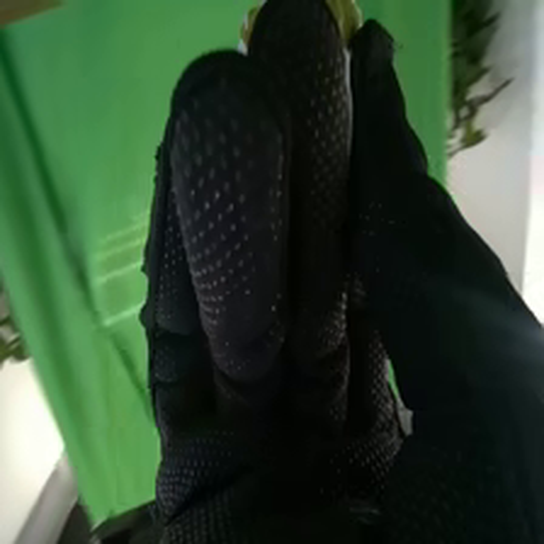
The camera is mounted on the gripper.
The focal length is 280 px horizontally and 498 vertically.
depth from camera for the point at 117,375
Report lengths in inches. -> 48.3 in.
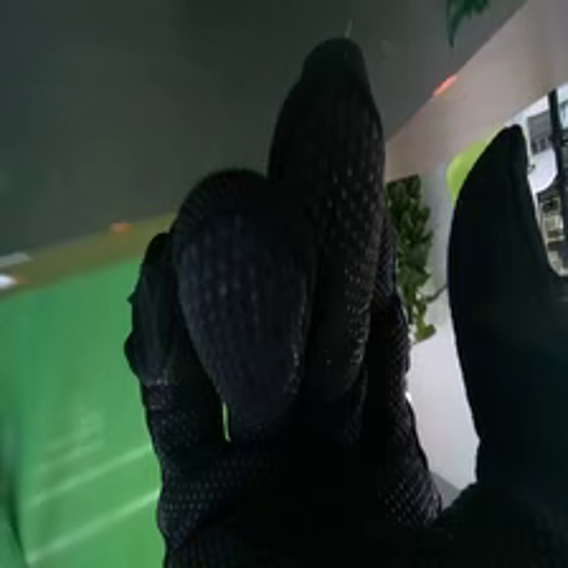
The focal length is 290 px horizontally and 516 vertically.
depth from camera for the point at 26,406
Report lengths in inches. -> 42.0 in.
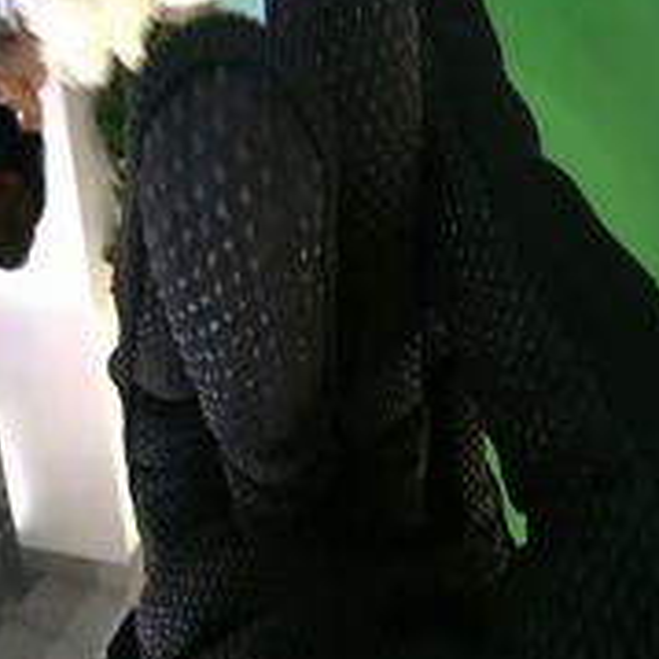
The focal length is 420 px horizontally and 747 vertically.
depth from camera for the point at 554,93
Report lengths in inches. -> 43.5 in.
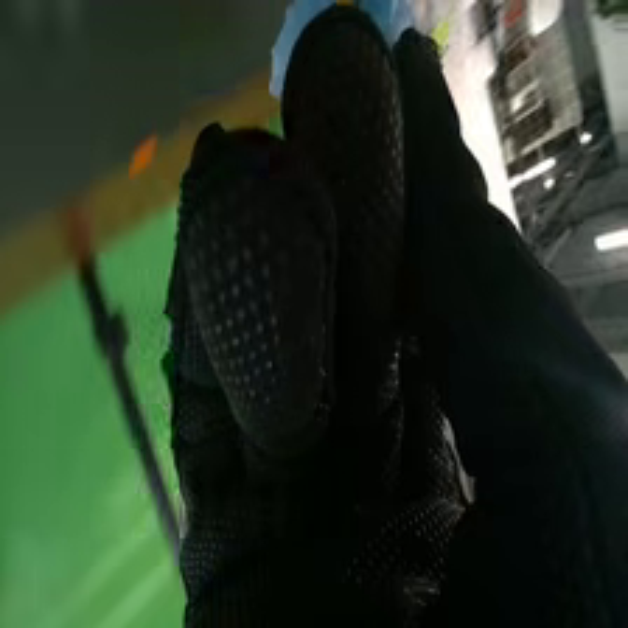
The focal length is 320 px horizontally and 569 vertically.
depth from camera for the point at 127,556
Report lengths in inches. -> 43.2 in.
